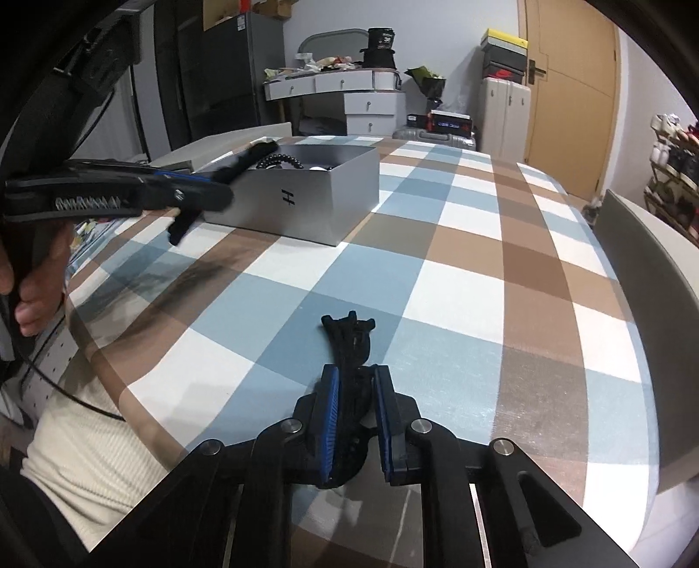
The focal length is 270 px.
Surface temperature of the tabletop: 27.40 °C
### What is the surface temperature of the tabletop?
The tabletop's surface temperature is 27.40 °C.

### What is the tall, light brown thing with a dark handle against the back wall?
It is a door.

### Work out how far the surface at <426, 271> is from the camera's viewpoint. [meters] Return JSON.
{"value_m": 0.191}

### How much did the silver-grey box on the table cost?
Can't tell from the photo.

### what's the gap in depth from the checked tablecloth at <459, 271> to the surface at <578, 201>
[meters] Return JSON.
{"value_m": 1.312}

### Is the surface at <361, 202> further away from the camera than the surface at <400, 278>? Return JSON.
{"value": true}

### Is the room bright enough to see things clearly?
Yes, the room is well lit and the table is easy to see.

